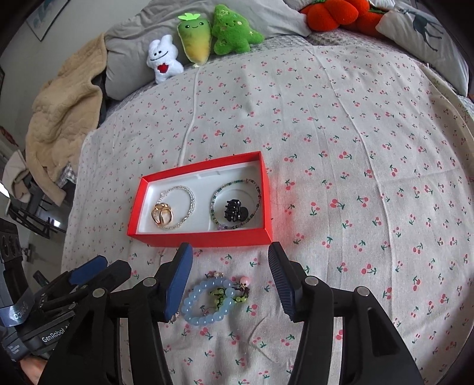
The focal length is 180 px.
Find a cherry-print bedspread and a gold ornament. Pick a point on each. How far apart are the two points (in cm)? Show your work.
Cherry-print bedspread: at (355, 133), depth ≈ 21.5 cm
Gold ornament: at (162, 215), depth ≈ 22.5 cm
Offset across the image ≈ 30.1 cm
Depth offset = 22.5 - 21.5 = 1.0 cm
Straight-line distance = √(offset across the image² + depth offset²) = √(30.1² + 1.0²) = 30.1 cm
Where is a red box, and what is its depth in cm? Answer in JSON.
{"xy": [204, 238], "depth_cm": 19.4}
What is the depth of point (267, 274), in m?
0.189
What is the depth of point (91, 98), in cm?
58.9
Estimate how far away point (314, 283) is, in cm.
7.3
